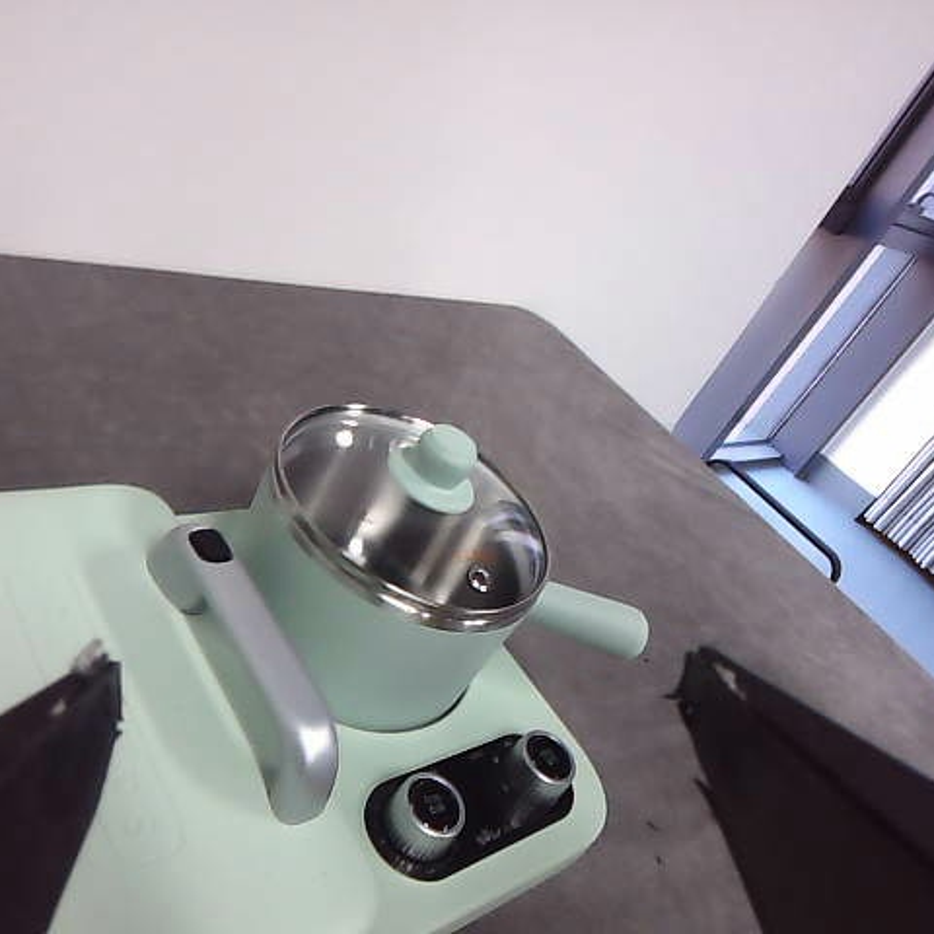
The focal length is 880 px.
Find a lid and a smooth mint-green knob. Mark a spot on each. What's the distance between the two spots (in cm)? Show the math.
Lid: pixel (392, 495), depth ≈ 43.7 cm
Smooth mint-green knob: pixel (434, 467), depth ≈ 43.8 cm
Difference in the image plane ≈ 2.5 cm
Depth difference = 43.8 - 43.7 = 0.1 cm
Distance = √(difference in the image plane² + depth difference²) = √(2.5² + 0.1²) = 2.5 cm
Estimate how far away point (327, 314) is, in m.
0.926
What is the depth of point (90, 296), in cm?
75.3
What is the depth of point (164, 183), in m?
0.788
